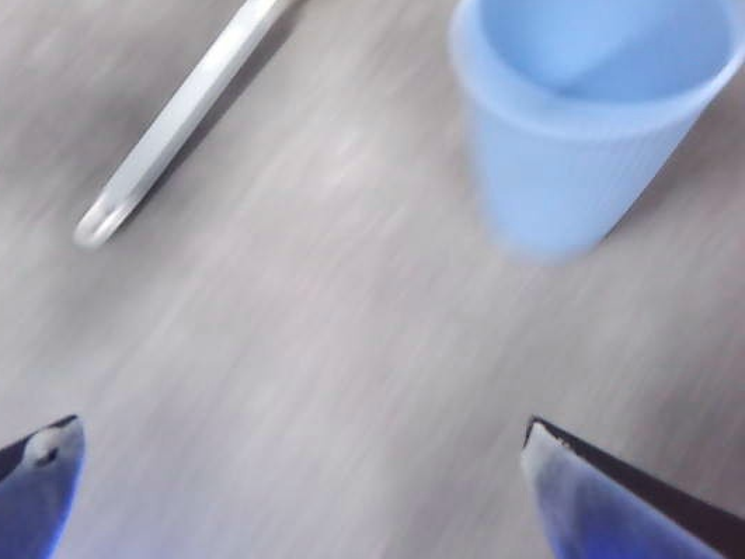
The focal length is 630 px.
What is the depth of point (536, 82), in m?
0.254
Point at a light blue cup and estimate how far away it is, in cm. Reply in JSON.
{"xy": [591, 72], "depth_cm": 24.1}
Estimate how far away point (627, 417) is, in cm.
24.4
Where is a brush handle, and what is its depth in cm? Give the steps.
Position in the image: (244, 31)
Opposite edges: (172, 99), (200, 120)
Apparent size = sqrt((200 - 172)**2 + (120 - 99)**2) = 35 px
True size ~ 1.9 cm
Depth = focal length * true size / apparent size = 630 * 1.9 / 35 = 34.2 cm
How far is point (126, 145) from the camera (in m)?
0.346
